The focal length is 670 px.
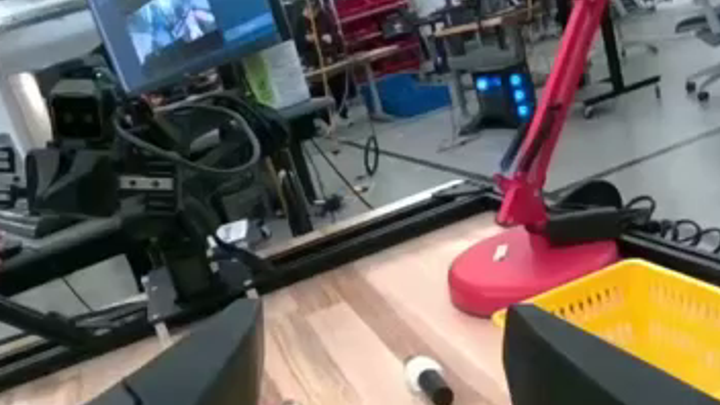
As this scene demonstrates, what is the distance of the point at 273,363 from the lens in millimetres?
584

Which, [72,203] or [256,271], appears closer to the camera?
[72,203]

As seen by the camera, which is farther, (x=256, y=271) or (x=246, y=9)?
(x=246, y=9)

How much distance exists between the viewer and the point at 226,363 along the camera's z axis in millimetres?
80

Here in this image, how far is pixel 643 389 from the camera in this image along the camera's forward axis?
0.08 m

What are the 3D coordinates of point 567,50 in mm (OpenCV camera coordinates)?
(185, -136, 611)

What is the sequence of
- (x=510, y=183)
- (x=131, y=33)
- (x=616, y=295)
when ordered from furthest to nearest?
(x=131, y=33) → (x=510, y=183) → (x=616, y=295)

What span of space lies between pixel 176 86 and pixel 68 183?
860 mm

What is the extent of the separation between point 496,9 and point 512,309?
518.3cm

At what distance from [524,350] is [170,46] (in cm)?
129.4

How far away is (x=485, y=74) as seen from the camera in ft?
15.62

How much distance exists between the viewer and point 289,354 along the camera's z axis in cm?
59.4

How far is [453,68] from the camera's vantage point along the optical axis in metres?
4.80

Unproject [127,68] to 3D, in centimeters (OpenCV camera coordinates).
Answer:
(-50.4, -29.0, 142.6)

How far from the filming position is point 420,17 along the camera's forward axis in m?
5.00

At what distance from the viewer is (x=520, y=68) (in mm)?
4647

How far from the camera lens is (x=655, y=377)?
0.08 meters

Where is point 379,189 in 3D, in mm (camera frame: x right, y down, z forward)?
(110, -77, 4022)

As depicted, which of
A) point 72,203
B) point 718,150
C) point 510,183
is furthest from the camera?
point 718,150

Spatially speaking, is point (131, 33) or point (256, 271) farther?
point (131, 33)

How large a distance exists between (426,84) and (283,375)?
189.90 inches

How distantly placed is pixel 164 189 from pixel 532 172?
13.12 inches

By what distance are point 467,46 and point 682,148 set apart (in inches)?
75.26
